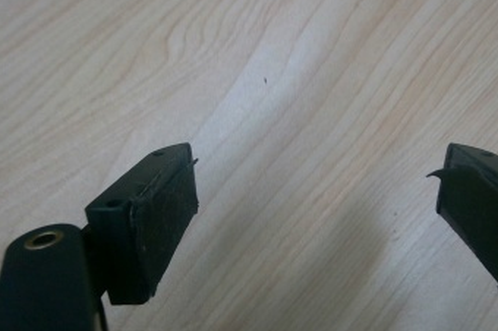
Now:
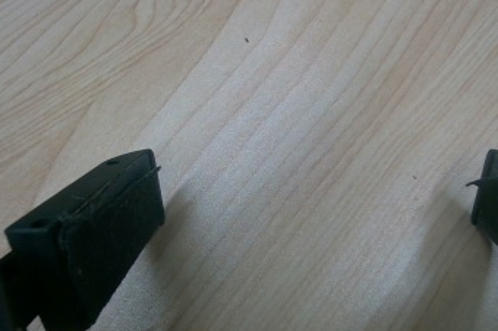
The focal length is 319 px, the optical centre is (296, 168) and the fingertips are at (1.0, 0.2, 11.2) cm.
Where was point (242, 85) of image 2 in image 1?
[260, 124]
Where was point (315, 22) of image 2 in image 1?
[325, 67]
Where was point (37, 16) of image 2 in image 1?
[79, 42]
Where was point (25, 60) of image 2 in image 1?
[72, 85]
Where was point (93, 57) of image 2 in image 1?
[131, 87]
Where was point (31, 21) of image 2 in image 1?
[75, 46]
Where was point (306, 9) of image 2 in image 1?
[318, 53]
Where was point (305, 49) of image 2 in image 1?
[316, 92]
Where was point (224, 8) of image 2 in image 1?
[246, 46]
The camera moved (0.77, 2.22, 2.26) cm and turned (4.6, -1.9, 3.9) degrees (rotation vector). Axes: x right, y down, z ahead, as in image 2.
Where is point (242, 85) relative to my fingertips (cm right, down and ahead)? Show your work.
Same point in image 1: (260, 124)
Lens distortion: small
Corrected for the turn = (260, 124) rotated by (-4.6, 1.9, -3.9) degrees = (269, 152)
Shift in y = 152 - 85 = 67 px
Pixels from centre = 152 - 168 = -16 px
Depth = (focal length * move down - pixels from centre * move ahead) / shift = (319 * 2.22 - (-16) * 2.26) / 67 = (708.18 - (-36.16)) / 67 = 744.34 / 67 = 11.1 cm
Right of the camera = (x - centre x) * depth / focal length = (242 - 296) * 11.1 / 319 = -1.9 cm
Down from the camera = (y - centre y) * depth / focal length = (85 - 168) * 11.1 / 319 = -2.9 cm
From the fingertips = (right, down, depth) - fingertips = (-1.9, -2.9, 11.1) - (1.0, 0.2, 11.2) = (-2.9, -3.1, -0.1) cm
Would the fingertips close on that exact spot? no
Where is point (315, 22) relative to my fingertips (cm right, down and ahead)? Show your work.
Same point in image 1: (325, 67)
Lens distortion: small
Corrected for the turn = (325, 67) rotated by (-4.6, 1.9, -3.9) degrees = (329, 92)
Shift in y = 92 - 22 = 70 px
Pixels from centre = 92 - 168 = -76 px
Depth = (focal length * move down - pixels from centre * move ahead) / shift = (319 * 2.22 - (-76) * 2.26) / 70 = (708.18 - (-171.76)) / 70 = 879.94 / 70 = 12.6 cm
Right of the camera = (x - centre x) * depth / focal length = (315 - 296) * 12.6 / 319 = 0.8 cm
Down from the camera = (y - centre y) * depth / focal length = (22 - 168) * 12.6 / 319 = -5.8 cm
From the fingertips = (right, down, depth) - fingertips = (0.8, -5.8, 12.6) - (1.0, 0.2, 11.2) = (-0.2, -6.0, 1.4) cm
Would the fingertips close on that exact spot? no
